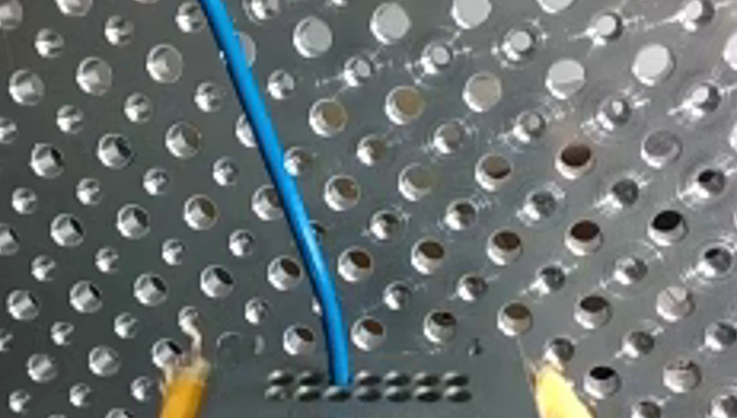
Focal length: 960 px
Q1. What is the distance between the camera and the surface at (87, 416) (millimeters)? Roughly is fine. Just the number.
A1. 284

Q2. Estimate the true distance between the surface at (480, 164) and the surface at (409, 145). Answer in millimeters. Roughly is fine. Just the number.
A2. 18

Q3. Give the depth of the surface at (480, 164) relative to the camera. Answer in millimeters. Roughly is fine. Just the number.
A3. 245

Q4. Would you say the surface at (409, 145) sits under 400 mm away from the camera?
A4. Yep

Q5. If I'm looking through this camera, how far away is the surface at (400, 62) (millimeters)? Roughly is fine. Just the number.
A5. 241

